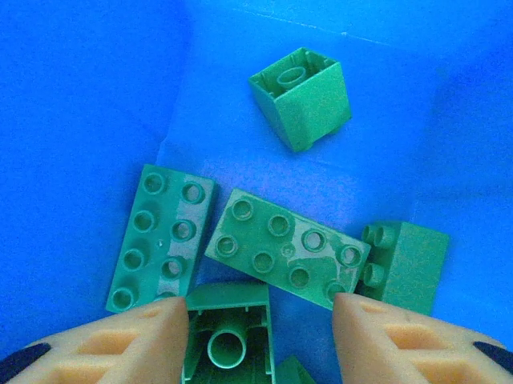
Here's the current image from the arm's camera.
- Picture the camera frozen in place: which way must the green brick at pixel (x=171, y=208) move to reach the horizontal centre of the image? Answer in JSON.
- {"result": "right"}
- If the camera stays put, does the blue bin at pixel (x=115, y=86) need to go right or left to end up horizontally centred? Answer in JSON.
- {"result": "right"}
- if the green lego at pixel (x=300, y=92) stays where it is, does the gripper have to go left to line up with it? Answer in JSON.
- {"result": false}
- Starting at the green brick at pixel (x=171, y=208) in the picture, would you move down or up to reach the green lego at pixel (x=300, y=92)? Answer in JSON.
- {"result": "up"}
- Assuming the blue bin at pixel (x=115, y=86) stays put, should the green brick at pixel (x=171, y=208) be carried down or up in the picture to reach it? Answer in JSON.
- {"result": "up"}
